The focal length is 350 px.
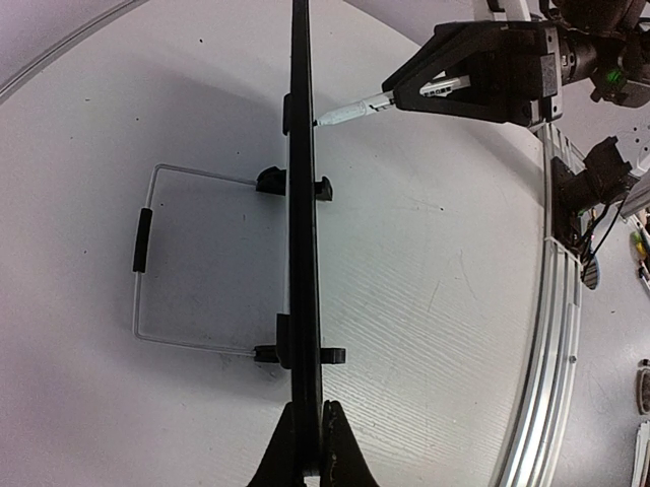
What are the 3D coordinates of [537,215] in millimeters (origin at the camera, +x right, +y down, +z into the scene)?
(348, -35, 468)

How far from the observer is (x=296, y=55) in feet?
0.342

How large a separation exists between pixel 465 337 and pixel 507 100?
248mm

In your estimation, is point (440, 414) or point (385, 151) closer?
point (440, 414)

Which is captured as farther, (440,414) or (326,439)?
(440,414)

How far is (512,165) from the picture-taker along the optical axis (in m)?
0.494

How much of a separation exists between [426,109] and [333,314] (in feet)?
0.621

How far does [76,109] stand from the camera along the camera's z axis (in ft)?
0.964

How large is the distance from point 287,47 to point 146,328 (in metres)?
0.395

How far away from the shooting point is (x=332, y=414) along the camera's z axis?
8.2 centimetres

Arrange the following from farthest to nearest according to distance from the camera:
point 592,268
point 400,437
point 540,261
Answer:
point 592,268, point 540,261, point 400,437

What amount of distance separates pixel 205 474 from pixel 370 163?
0.350 metres

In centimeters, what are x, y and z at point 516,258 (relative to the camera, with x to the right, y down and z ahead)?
(26.9, 2.8, 41.2)

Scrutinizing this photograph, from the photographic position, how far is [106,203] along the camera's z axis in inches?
10.65

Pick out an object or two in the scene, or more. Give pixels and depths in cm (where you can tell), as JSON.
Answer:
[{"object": "wire stand", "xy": [143, 240]}, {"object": "whiteboard", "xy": [303, 203], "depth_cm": 8.2}]

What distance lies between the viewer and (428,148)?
1.422 ft

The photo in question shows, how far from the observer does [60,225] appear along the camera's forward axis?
0.814ft

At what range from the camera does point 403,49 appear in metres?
0.525
